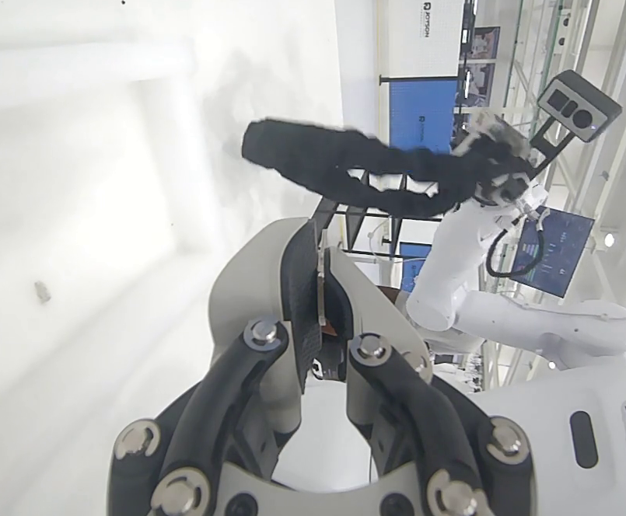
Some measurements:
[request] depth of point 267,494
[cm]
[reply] The depth is 6.2 cm.
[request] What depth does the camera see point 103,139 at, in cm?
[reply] 21.0 cm or so.
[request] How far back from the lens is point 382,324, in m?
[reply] 0.097 m, roughly.
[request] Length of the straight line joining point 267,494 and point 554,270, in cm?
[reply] About 482.6 cm, straight-line.
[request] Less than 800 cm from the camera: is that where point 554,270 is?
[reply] yes
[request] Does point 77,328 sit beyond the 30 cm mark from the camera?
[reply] no
